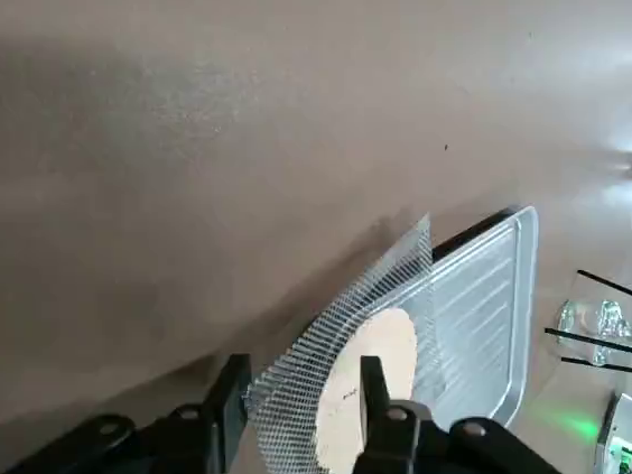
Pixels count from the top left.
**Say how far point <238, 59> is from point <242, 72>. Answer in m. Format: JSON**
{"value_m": 0.004}

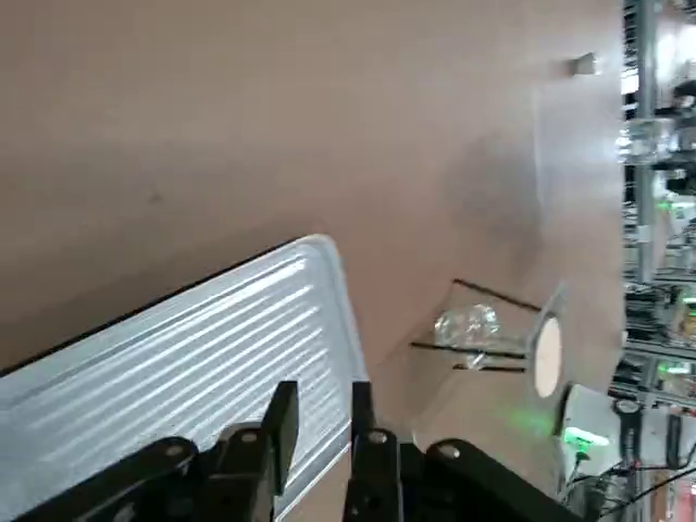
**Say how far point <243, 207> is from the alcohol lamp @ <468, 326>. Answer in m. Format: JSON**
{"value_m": 0.319}

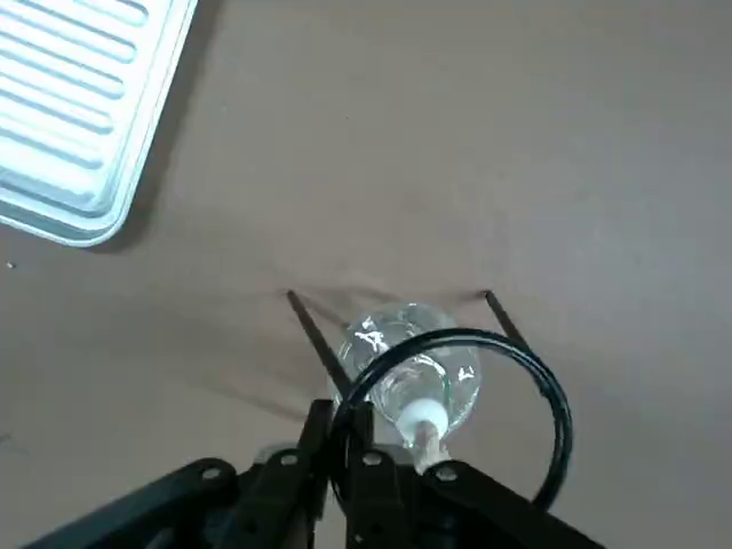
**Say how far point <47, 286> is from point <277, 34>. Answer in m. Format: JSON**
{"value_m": 0.194}

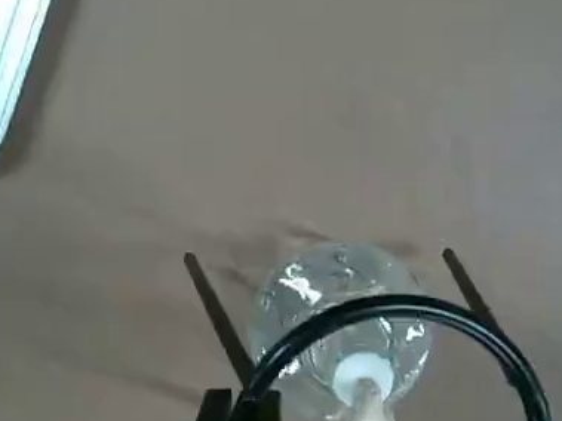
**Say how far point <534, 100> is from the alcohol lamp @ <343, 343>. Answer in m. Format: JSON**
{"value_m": 0.160}

